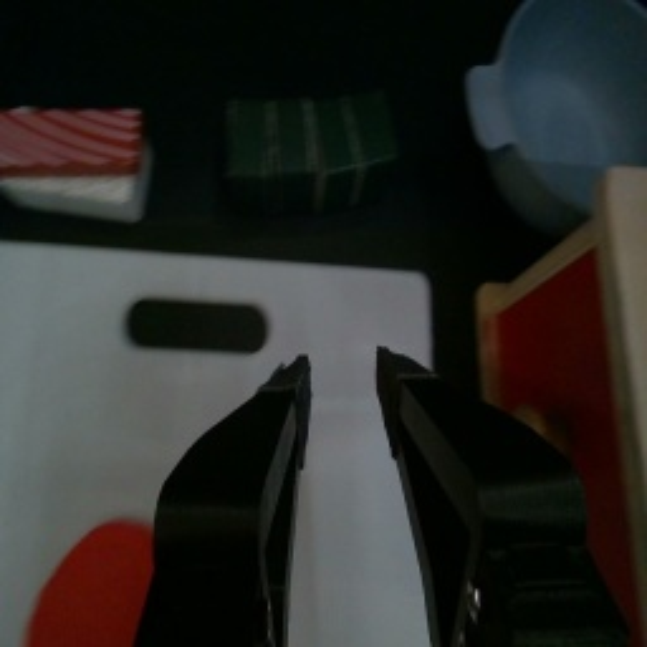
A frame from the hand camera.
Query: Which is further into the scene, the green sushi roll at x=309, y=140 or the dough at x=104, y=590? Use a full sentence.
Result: Checking the green sushi roll at x=309, y=140 against the dough at x=104, y=590, the farther from the camera turns out to be the green sushi roll.
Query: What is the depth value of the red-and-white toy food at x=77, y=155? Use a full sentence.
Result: The camera is separated from the red-and-white toy food at x=77, y=155 by 21.8 centimetres.
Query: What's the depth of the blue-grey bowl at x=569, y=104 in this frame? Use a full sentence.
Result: Measured from the camera, the blue-grey bowl at x=569, y=104 is 27.6 centimetres away.
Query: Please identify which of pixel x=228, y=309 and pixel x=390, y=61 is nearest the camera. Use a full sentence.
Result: Weighing pixel x=228, y=309 against pixel x=390, y=61 for camera distance, the nearer is pixel x=228, y=309.
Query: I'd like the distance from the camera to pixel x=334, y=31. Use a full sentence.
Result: The estimated depth of pixel x=334, y=31 from the camera is 28.0 centimetres.
